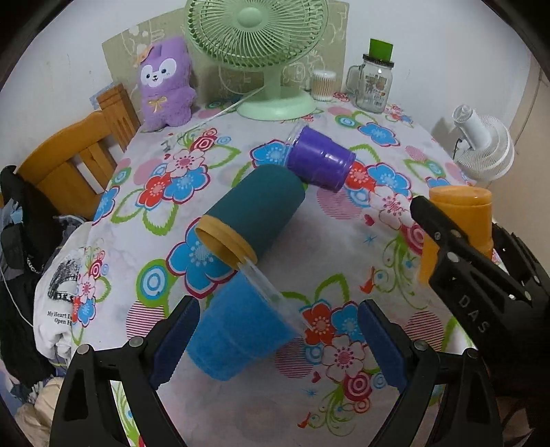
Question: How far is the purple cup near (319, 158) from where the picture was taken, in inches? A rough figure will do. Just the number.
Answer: 9

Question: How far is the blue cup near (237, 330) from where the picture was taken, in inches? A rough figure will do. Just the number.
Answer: 5

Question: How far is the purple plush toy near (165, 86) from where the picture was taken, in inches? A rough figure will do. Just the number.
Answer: 12

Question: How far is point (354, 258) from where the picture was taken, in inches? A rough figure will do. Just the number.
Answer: 8

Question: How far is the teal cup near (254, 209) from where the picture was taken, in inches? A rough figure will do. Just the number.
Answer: 7

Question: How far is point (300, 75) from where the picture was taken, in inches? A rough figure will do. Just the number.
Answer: 17

